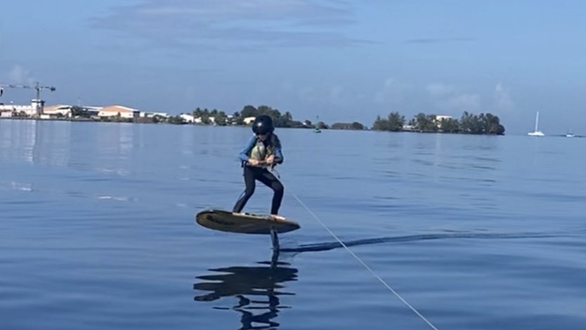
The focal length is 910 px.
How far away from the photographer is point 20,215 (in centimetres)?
2214

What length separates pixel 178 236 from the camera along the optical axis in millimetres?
19157

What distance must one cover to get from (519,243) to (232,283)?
818 cm

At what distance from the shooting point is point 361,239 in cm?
1914

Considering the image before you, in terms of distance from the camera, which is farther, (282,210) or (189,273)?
(282,210)

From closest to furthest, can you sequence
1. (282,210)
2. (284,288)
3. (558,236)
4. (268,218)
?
(284,288), (268,218), (558,236), (282,210)

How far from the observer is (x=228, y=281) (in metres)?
13.7

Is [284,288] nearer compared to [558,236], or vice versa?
[284,288]

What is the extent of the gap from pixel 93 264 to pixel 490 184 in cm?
2710

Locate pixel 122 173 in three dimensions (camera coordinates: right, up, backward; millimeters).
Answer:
(-7188, -370, -38634)

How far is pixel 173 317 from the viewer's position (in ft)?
36.7

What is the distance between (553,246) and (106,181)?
19.3 m

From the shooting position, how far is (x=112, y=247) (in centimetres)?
1713

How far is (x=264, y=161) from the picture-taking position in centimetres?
1594

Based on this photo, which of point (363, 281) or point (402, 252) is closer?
point (363, 281)

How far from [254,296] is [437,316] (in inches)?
101

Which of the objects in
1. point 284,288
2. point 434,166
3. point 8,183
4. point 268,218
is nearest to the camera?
point 284,288

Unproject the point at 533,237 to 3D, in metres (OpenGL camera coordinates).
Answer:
(5.44, -1.65, -20.55)

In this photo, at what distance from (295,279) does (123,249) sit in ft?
14.1

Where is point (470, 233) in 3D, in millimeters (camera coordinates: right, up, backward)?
(4080, -1576, -20917)

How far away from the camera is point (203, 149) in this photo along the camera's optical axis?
70946 mm

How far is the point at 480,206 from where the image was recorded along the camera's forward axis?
92.7ft

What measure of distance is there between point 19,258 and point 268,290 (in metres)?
4.95
